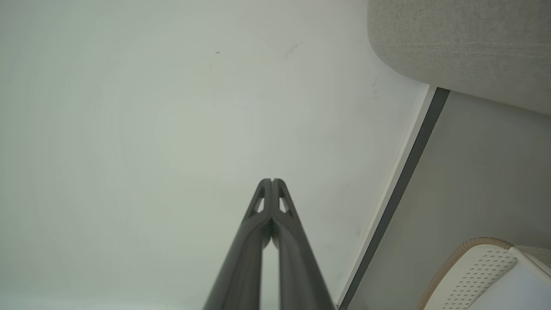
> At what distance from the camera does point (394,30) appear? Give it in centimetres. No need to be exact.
26 cm
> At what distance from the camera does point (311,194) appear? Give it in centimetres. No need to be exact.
66 cm
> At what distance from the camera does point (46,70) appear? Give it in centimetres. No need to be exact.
45 cm
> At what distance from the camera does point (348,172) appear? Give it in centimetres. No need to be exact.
63 cm
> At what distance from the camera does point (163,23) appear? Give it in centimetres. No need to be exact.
43 cm
